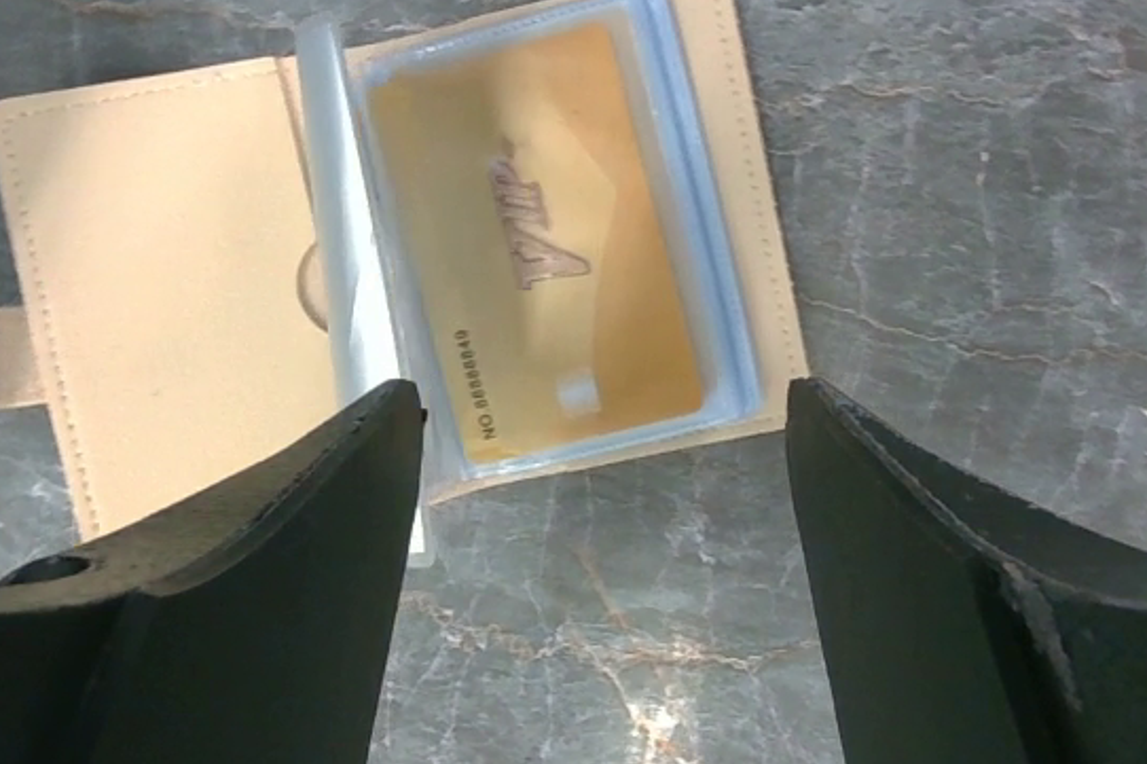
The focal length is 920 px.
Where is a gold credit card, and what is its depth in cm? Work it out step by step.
Pixel: (532, 231)
Endpoints: (486, 54), (585, 437)
Apparent size = √((585 − 486)² + (437 − 54)²) = 396 px
Actual size ≈ 8.7 cm
Distance from the camera = focal length × actual size ÷ apparent size = 920 × 8.7 ÷ 396 = 20.2 cm
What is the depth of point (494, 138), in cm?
19.9
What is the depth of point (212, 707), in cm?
7.2
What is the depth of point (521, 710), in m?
0.216
